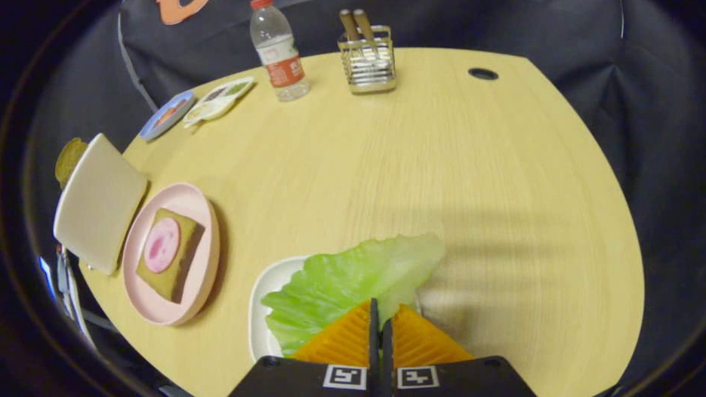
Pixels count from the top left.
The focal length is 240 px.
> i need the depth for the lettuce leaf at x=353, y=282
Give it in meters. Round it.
0.15 m.
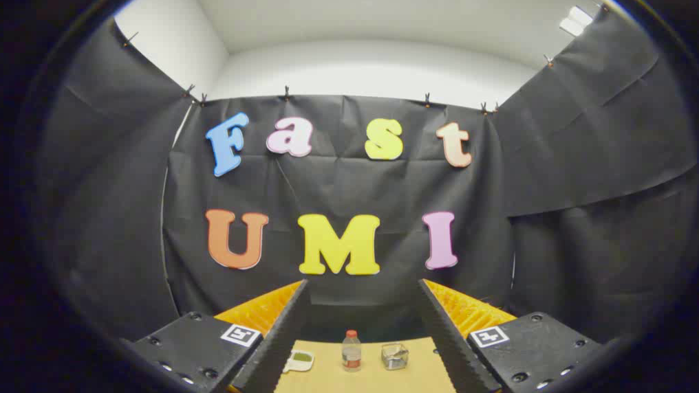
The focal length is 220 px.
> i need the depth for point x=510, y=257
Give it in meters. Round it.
0.86 m.
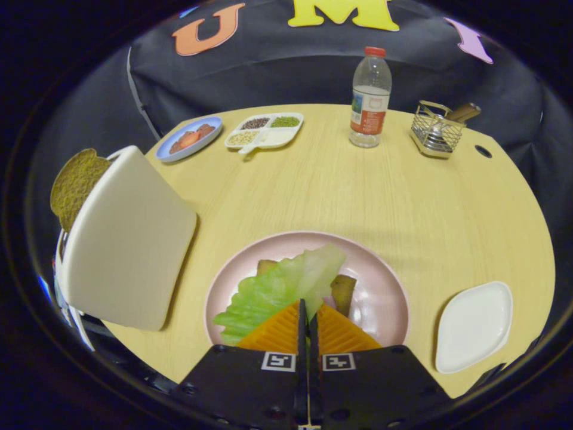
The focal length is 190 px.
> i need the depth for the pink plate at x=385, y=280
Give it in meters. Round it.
0.16 m.
